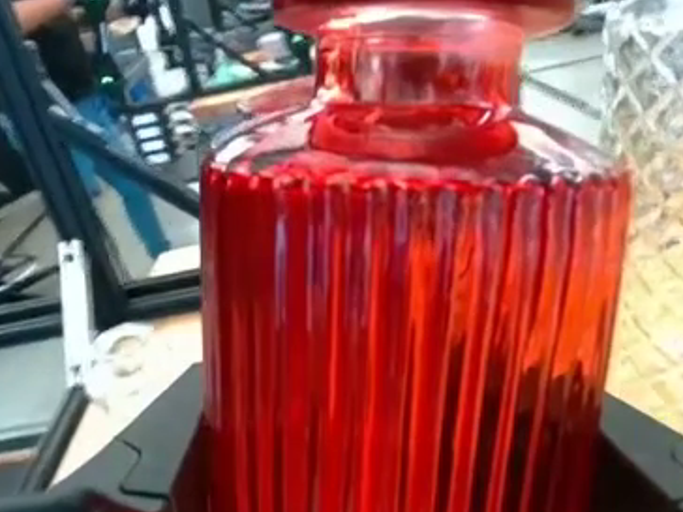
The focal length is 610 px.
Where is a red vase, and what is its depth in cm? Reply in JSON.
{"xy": [417, 216], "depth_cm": 6.3}
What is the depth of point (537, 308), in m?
0.068
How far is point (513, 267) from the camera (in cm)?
6.6
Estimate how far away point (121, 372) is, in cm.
43.5
